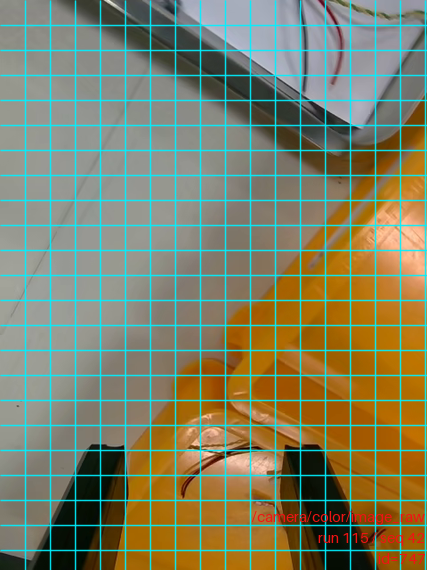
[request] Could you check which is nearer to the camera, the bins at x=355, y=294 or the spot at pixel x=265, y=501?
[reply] The bins at x=355, y=294 is in front.
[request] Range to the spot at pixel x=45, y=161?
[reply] Maybe 8.5 in.
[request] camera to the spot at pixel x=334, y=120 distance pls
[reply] 8.8 in.
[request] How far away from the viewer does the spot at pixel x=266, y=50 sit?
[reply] Somewhere near 8.1 in.
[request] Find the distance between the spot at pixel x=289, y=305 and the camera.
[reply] Depth: 8.0 in.
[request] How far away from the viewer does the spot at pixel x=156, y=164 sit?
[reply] I'd estimate 8.8 in.
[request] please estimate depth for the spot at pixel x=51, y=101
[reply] I'd estimate 8.1 in.
